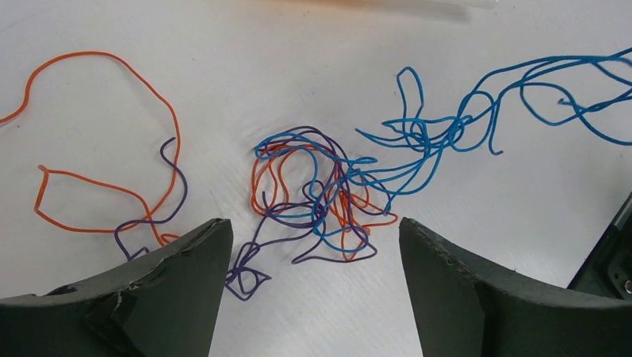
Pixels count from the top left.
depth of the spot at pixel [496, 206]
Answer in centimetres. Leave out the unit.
32.5
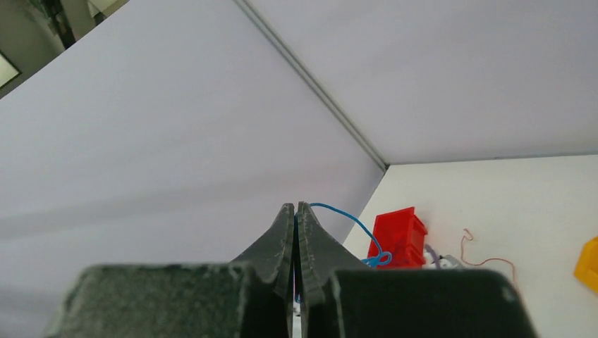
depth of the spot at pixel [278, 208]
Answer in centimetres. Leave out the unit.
96.4
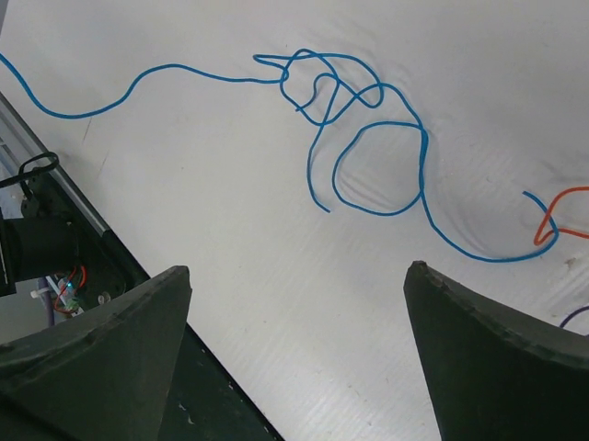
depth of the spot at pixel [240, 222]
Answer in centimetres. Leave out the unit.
31.1
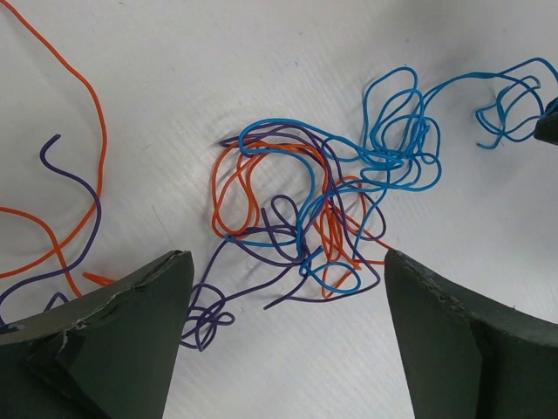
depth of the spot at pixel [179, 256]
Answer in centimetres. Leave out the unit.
13.5
